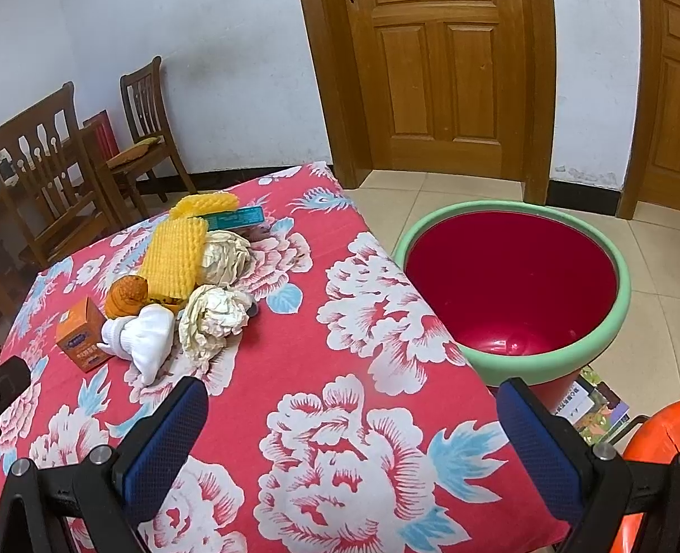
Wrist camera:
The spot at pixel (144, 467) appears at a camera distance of six centimetres.
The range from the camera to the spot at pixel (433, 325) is twenty-five centimetres.
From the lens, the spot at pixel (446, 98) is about one hundred thirty-seven centimetres away.
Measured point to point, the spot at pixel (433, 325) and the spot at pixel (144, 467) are twenty-two centimetres apart.
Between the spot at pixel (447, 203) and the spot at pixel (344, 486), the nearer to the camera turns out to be the spot at pixel (344, 486).
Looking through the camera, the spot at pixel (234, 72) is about one hundred forty-four centimetres away.
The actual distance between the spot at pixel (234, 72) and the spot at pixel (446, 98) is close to one hundred three centimetres.
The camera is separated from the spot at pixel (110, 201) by one hundred twenty-eight centimetres.
